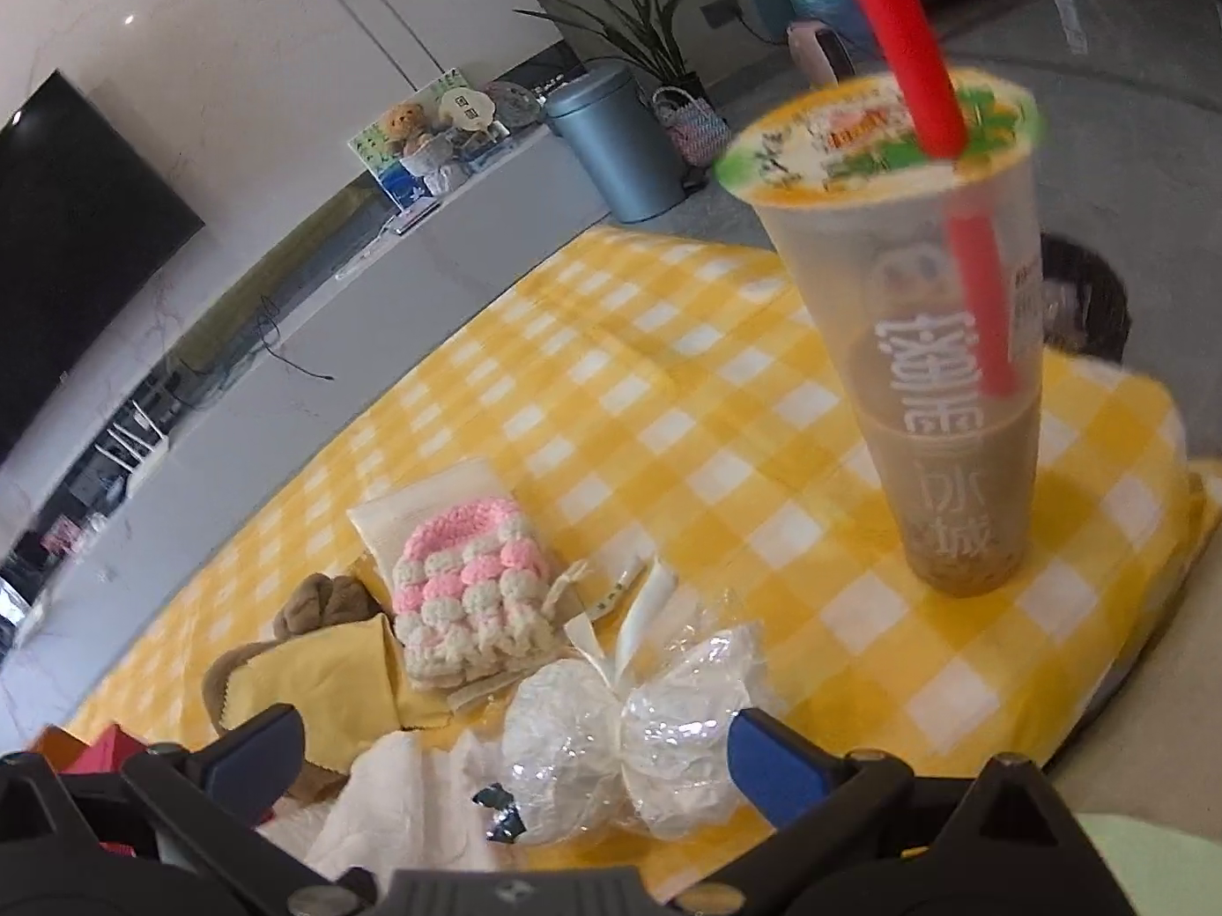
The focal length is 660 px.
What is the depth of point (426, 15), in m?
1.324
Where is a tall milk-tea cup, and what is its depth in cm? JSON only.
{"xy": [944, 350], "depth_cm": 12.4}
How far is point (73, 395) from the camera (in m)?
1.529
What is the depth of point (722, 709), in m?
0.187
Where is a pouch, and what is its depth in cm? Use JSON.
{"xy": [472, 597], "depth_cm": 28.6}
